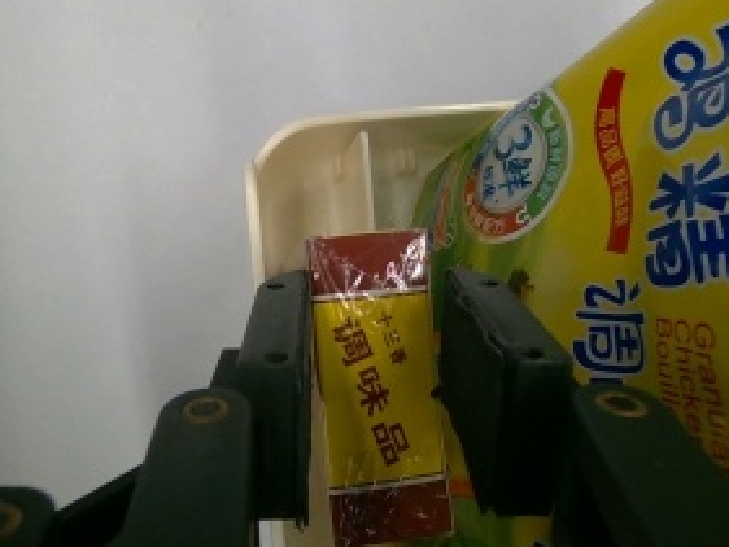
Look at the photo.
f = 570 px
Which one's nearer, the surface at (551, 97) or the yellow pouch at (691, 226)? -> Pretty sure it's the yellow pouch at (691, 226).
the depth at the surface at (613, 3)? Roughly is fine. -> It's 0.26 m away.
Can you tell how far the surface at (494, 146) is from the camera? Roughly is fine. -> I'd estimate 0.16 m.
Are the camera and the surface at (354, 195) separated by more than 0.087 m? Yes or no? -> Yes.
I want to know how far the surface at (19, 467) is from the camera. Roughly is fine. -> Depth: 0.21 m.
depth of the surface at (86, 244)
Roughly is fine. -> Roughly 0.21 m.
